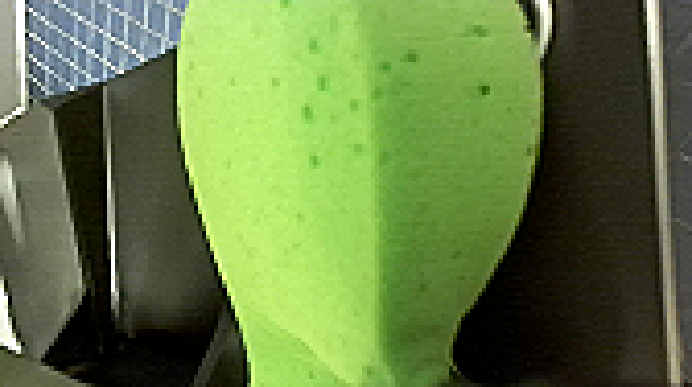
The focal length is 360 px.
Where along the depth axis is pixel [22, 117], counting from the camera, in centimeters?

approx. 36.4 centimeters

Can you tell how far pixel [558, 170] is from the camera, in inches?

approx. 4.9 inches

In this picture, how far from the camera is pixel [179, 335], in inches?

approx. 12.5 inches

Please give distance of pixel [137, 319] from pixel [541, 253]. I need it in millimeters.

approx. 359 millimeters

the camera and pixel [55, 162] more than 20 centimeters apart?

yes

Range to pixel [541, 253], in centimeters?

approx. 13.4 centimeters

